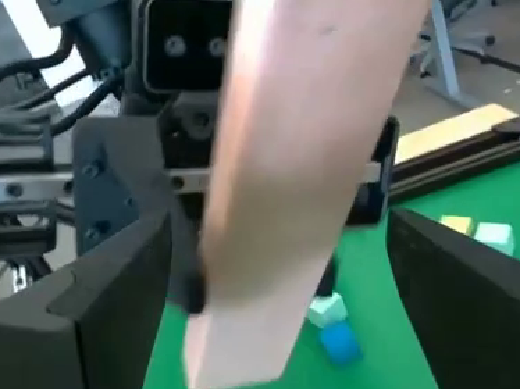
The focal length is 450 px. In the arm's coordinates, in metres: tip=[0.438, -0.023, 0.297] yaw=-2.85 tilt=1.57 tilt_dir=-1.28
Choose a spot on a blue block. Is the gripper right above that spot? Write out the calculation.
Blue block: pixel (338, 335)
Spot straight below the gripper: (277, 226)
Offset right in the image ≈ -0.014 m (measured in the arm's xy plane; from this camera angle, the point appears right of the landing spot)
Offset up in the image ≈ 0.234 m (measured in the arm's xy plane; from this camera angle, the point appears below the landing spot)
Image right, in the arm's axes = (cos(yaw), sin(yaw)) = (cos(-2.85), sin(-2.85)) = (-0.958, -0.287)
Image up, in the arm's axes = (-sin(yaw), cos(yaw)) = (0.287, -0.958)
Move = offset right * image right + offset up * image up = -0.014 * (-0.958, -0.287) + 0.234 * (0.287, -0.958) = (0.081, -0.220) m
New position = tip + move = (0.438, -0.023) + (0.081, -0.220) = (0.519, -0.243) m
Length of the move = sqrt(0.081^2 + (-0.220)^2) = 0.234 m
Lined up (within 0.02 m)? 0.234 >= 0.02, so no
